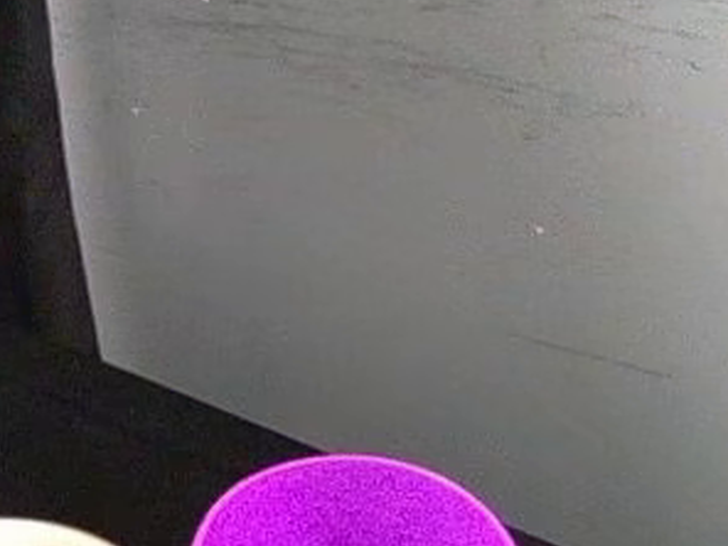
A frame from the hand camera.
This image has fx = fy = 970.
Where along the depth axis is point (89, 264), counting from the camera?
(1) 102.5 cm
(2) 175.1 cm
Answer: 1
Where along the depth axis is point (618, 338), counting from the camera?
(1) 45.4 cm
(2) 73.7 cm
Answer: 2
Where along the depth axis is point (298, 60), counting from the camera?
(1) 55.3 cm
(2) 80.5 cm
(3) 170.1 cm
(4) 117.0 cm
Answer: 2
Where along the depth axis is point (52, 261), counting from the camera?
(1) 152.3 cm
(2) 89.0 cm
Answer: 2
